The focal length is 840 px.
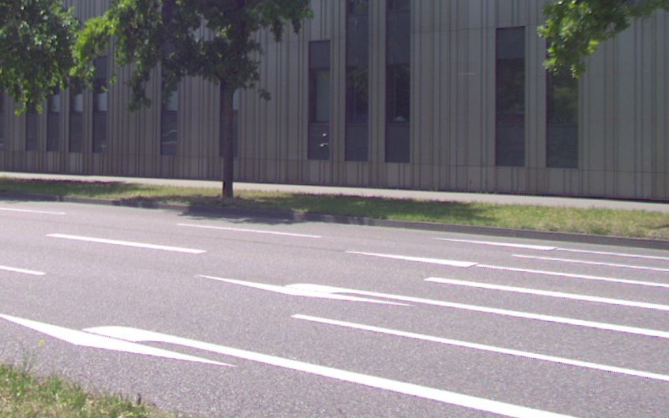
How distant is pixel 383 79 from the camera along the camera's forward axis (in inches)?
1004

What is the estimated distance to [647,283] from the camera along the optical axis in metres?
10.1

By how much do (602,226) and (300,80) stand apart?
1339 centimetres

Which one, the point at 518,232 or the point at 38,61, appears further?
the point at 38,61

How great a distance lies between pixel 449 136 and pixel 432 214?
6.56 metres

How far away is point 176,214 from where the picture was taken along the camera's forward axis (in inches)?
739

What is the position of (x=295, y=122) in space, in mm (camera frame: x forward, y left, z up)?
(27013, 1243, 2645)

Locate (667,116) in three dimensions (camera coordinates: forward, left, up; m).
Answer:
(22.18, -7.76, 2.24)

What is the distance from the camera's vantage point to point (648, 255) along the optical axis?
44.0 feet

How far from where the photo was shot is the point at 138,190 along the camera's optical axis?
975 inches

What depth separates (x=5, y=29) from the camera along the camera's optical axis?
21.8 m

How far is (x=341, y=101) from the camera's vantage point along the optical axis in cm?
2625

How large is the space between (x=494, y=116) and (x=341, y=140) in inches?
182

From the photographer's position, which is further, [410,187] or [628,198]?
[410,187]

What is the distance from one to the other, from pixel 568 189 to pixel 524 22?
172 inches

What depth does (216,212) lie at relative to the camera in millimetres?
18547

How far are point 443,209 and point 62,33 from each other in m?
11.4

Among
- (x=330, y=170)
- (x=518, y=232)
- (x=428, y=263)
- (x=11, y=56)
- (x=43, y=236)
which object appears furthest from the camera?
(x=330, y=170)

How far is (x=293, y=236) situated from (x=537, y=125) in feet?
37.5

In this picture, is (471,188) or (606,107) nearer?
(606,107)

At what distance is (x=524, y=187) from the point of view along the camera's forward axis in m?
23.9

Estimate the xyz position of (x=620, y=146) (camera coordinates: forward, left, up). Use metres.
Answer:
(22.69, -6.86, 1.58)

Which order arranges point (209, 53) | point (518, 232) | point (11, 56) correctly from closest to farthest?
point (518, 232)
point (209, 53)
point (11, 56)
